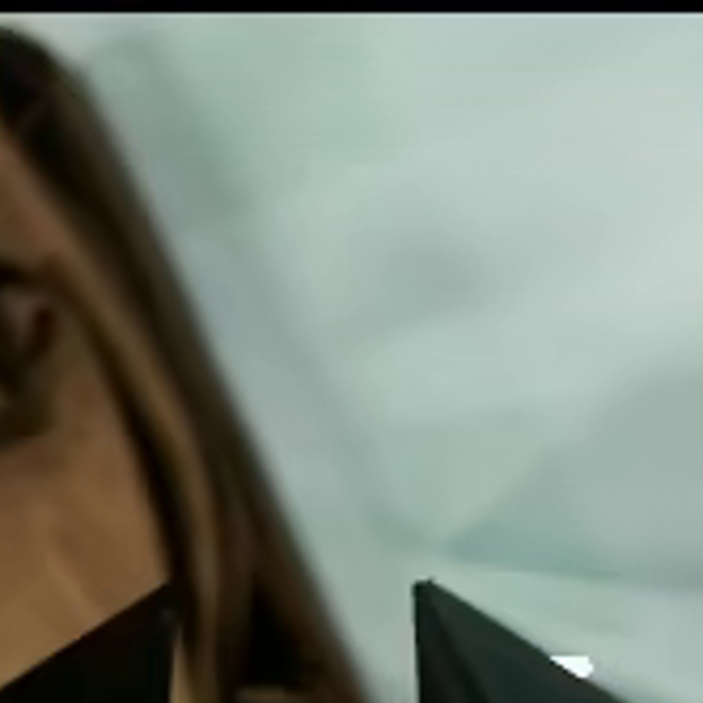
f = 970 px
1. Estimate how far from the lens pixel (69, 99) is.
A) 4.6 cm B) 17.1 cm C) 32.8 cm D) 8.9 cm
B
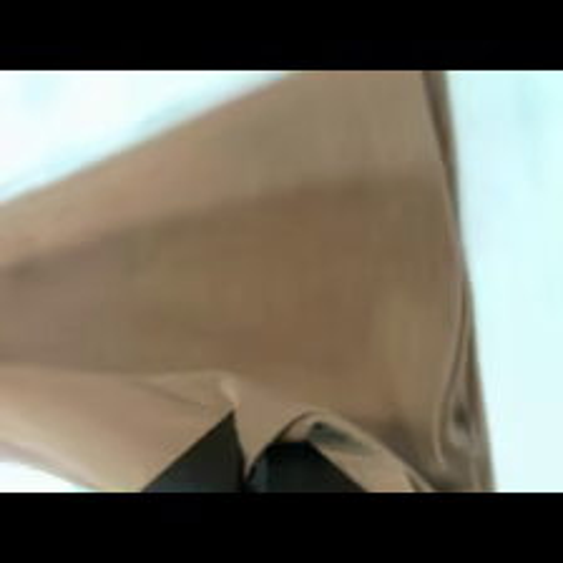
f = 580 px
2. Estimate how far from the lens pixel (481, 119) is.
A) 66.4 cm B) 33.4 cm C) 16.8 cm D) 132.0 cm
C
